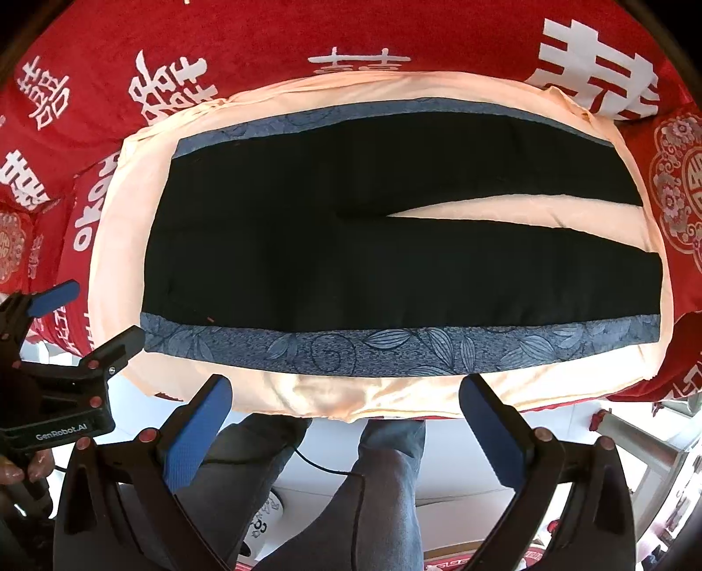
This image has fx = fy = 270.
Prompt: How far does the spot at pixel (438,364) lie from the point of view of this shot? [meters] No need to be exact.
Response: 0.27 meters

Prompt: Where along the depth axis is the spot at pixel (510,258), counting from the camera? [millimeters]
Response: 256 millimeters

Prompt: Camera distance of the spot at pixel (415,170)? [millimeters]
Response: 294 millimeters

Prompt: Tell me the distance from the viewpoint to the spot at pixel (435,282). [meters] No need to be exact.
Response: 0.27 meters

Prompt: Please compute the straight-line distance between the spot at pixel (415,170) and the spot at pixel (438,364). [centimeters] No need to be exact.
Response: 23 centimeters

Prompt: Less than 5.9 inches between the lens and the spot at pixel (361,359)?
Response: no

